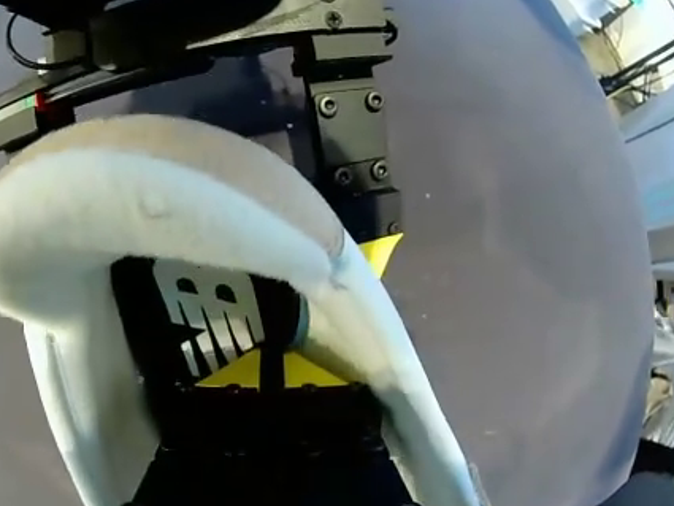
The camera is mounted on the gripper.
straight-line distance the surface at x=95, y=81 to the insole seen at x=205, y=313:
3.1 inches
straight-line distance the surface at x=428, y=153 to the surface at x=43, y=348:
6.7 inches
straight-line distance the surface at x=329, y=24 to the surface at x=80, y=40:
2.7 inches
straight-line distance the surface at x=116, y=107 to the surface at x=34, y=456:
8.0 inches
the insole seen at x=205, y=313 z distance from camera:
3.9 inches
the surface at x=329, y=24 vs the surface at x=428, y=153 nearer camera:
The surface at x=329, y=24
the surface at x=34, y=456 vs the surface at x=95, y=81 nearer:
The surface at x=95, y=81
